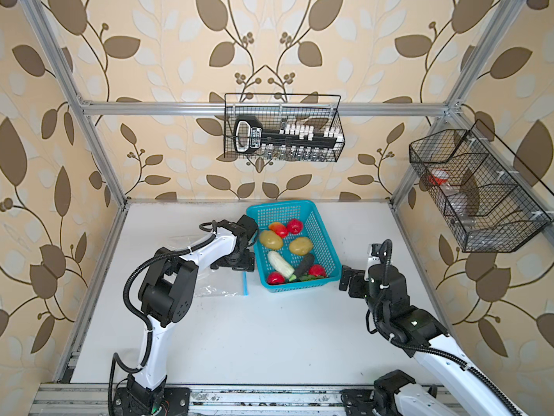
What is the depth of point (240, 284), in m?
0.975
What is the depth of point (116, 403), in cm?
74.7
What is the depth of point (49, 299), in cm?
81.9
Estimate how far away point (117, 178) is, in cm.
117.8
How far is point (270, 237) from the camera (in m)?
1.044
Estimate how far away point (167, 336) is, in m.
0.606
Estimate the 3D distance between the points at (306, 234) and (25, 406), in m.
0.988
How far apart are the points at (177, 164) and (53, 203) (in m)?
0.448
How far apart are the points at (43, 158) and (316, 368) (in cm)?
96.3
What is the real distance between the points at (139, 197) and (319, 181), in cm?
77.1
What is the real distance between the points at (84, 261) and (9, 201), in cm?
35.0
